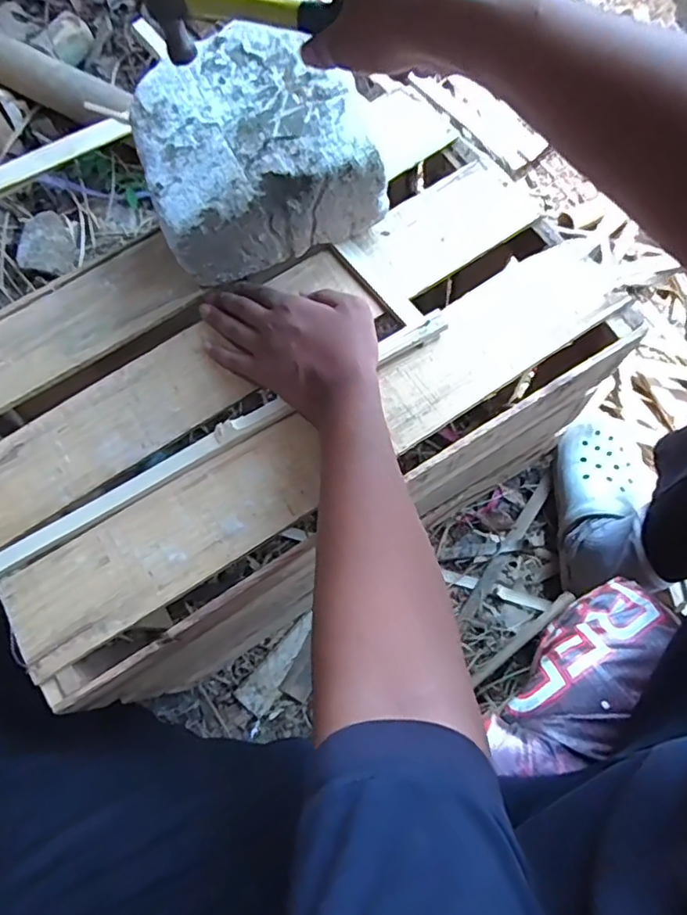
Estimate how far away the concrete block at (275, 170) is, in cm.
53.6
